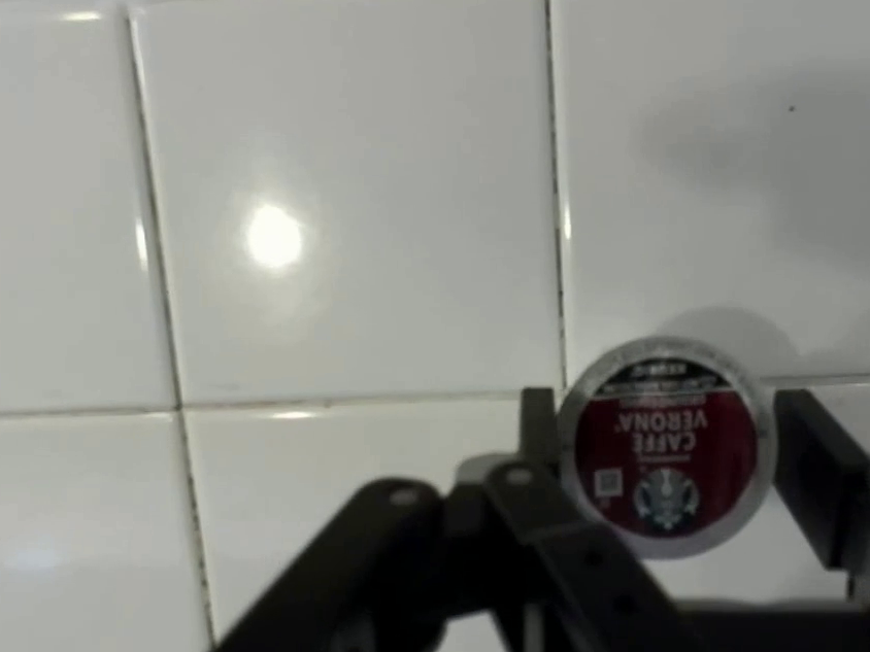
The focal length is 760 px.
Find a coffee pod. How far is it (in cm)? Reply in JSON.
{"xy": [666, 445], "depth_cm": 17.0}
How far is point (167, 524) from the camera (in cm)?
23.0
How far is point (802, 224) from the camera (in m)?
0.206
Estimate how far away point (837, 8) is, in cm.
19.6
